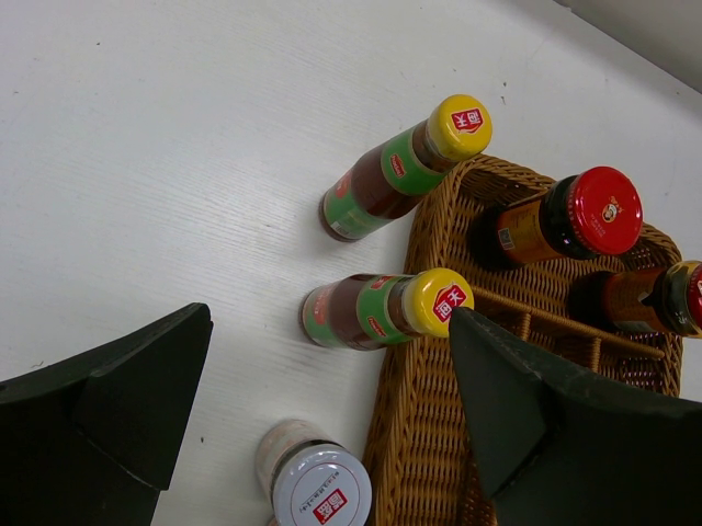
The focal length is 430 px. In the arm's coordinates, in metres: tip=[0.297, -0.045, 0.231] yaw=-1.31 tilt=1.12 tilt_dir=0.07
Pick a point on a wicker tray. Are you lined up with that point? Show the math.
Wicker tray: pixel (418, 460)
Where the gripper would land, going straight down: (240, 336)
Error right in the image ≈ 0.159 m
Error up in the image ≈ -0.108 m
Image right, in the arm's axes = (cos(yaw), sin(yaw)) = (cos(-1.31), sin(-1.31)) = (0.258, -0.966)
Image up, in the arm's axes = (-sin(yaw), cos(yaw)) = (0.966, 0.258)
Move = error right · image right + error up · image up = 0.159 · (0.258, -0.966) + (-0.108) · (0.966, 0.258) = (-0.063, -0.181) m
Goal = tip + move = (0.297, -0.045) + (-0.063, -0.181) = (0.234, -0.226) m
Length of the move = √((-0.063)² + (-0.181)²) = 0.192 m
Lined up (within 0.02 m)? 0.192 ≥ 0.02, so no
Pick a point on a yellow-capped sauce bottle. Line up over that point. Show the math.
Yellow-capped sauce bottle: pixel (386, 183)
Where the gripper would land, going straight down: (240, 336)
Error right in the image ≈ 0.070 m
Error up in the image ≈ 0.093 m
Image right, in the arm's axes = (cos(yaw), sin(yaw)) = (cos(-1.31), sin(-1.31)) = (0.258, -0.966)
Image up, in the arm's axes = (-sin(yaw), cos(yaw)) = (0.966, 0.258)
Move = error right · image right + error up · image up = 0.070 · (0.258, -0.966) + 0.093 · (0.966, 0.258) = (0.108, -0.044) m
Goal = tip + move = (0.297, -0.045) + (0.108, -0.044) = (0.405, -0.089) m
Length of the move = √(0.108² + (-0.044)²) = 0.117 m
Lined up before the move (within 0.02 m)? 0.117 ≥ 0.02, so no
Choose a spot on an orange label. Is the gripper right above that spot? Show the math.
Orange label: pixel (522, 241)
Where the gripper would land, going straight down: (240, 336)
Error right in the image ≈ 0.218 m
Error up in the image ≈ 0.079 m
Image right, in the arm's axes = (cos(yaw), sin(yaw)) = (cos(-1.31), sin(-1.31)) = (0.258, -0.966)
Image up, in the arm's axes = (-sin(yaw), cos(yaw)) = (0.966, 0.258)
Move = error right · image right + error up · image up = 0.218 · (0.258, -0.966) + 0.079 · (0.966, 0.258) = (0.133, -0.190) m
Goal = tip + move = (0.297, -0.045) + (0.133, -0.190) = (0.430, -0.235) m
Length of the move = √(0.133² + (-0.190)²) = 0.232 m
Lined up (within 0.02 m)? 0.232 ≥ 0.02, so no
